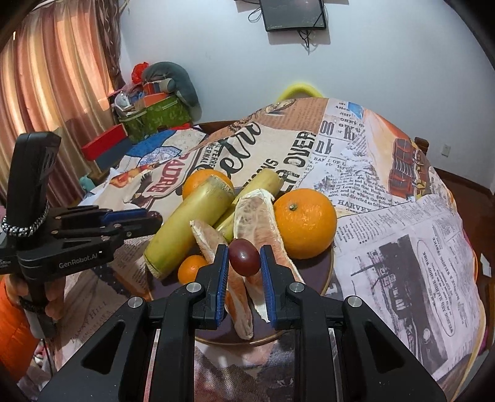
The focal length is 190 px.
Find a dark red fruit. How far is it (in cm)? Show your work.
Location: (244, 260)
Edge pixels: (242, 238), (246, 276)
Size in pixels = sqrt((246 - 242)^2 + (276 - 238)^2) = 38 px
Actual size ≈ 2.3 cm
Distance from the camera = focal length * actual size / size in pixels = 190 * 2.3 / 38 = 11.5 cm
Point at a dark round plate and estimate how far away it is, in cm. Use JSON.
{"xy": [315, 270], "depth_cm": 15.8}
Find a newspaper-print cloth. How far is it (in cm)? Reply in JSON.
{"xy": [336, 145], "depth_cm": 35.2}
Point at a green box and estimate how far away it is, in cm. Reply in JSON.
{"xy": [167, 113], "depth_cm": 136.1}
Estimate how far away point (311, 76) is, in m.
1.020
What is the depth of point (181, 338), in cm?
5.1
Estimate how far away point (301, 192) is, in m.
0.168
